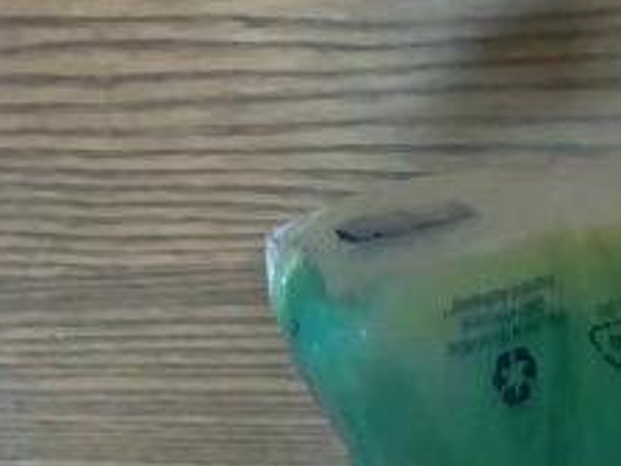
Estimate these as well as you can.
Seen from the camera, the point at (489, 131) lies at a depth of 18 cm.
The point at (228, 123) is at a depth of 20 cm.
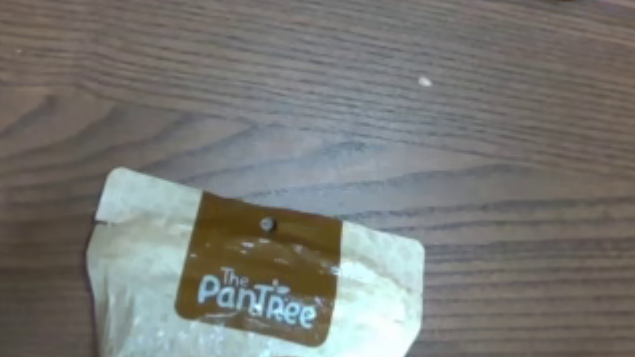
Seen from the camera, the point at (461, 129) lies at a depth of 34 cm.
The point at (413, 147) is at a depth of 33 cm.
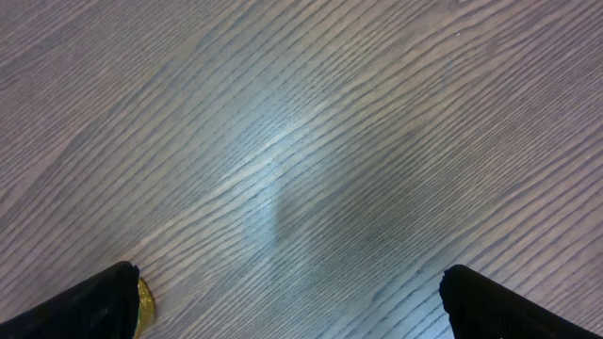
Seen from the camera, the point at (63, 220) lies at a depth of 29 cm.
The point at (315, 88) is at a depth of 28 cm.
